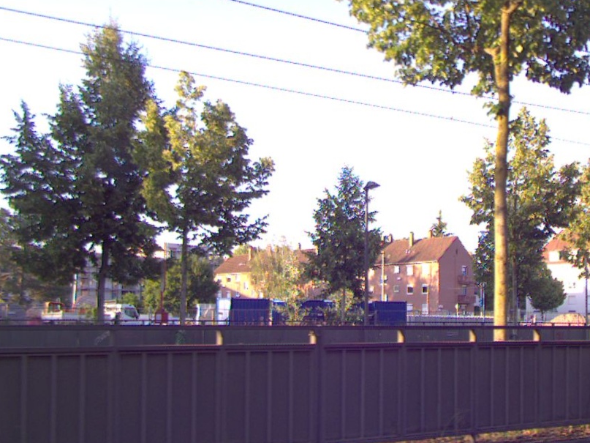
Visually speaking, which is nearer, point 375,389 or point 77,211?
point 375,389

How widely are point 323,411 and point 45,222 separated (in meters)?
23.6

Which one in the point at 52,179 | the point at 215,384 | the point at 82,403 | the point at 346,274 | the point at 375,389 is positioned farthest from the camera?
the point at 346,274

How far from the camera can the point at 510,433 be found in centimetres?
596

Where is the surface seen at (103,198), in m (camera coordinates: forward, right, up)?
(27.11, -6.83, 0.72)

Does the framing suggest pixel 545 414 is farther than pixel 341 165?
No

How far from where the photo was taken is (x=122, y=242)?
1050 inches

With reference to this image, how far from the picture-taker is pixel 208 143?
16236 millimetres

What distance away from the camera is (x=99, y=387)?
4.54 metres

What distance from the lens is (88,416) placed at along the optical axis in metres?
4.49

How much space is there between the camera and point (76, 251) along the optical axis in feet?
87.0

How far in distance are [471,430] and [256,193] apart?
12.6m

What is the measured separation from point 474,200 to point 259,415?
56.9 ft

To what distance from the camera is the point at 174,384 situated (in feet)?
15.7

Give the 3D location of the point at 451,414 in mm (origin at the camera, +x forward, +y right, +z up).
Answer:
(5596, 1263, -1482)

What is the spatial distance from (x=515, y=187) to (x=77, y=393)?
1816cm

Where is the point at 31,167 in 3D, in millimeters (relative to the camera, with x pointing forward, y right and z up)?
(27193, -9308, 1764)

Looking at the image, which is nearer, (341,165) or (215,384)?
(215,384)

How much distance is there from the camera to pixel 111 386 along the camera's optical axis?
182 inches

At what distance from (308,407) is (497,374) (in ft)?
5.81

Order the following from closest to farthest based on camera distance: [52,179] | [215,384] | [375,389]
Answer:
[215,384], [375,389], [52,179]

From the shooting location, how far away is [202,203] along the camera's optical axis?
1657 cm

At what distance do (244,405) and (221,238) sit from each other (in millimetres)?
12270
